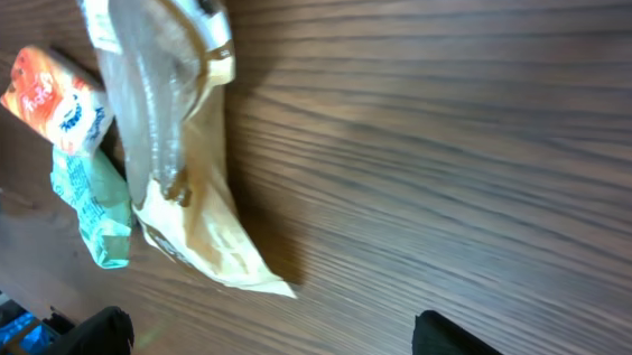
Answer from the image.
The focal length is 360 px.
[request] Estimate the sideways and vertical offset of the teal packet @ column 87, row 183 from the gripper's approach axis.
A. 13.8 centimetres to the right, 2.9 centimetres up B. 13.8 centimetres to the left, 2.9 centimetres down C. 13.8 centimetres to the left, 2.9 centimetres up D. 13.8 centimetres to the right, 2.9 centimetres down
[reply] B
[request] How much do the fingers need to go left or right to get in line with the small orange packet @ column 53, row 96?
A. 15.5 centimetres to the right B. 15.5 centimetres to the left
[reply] B
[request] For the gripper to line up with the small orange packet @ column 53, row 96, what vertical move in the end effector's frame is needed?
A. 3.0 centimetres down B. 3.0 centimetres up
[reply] B
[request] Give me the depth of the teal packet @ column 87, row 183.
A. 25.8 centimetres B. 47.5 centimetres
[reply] A
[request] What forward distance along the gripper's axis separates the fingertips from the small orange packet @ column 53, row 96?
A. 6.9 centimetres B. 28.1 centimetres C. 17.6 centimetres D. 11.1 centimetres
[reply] C
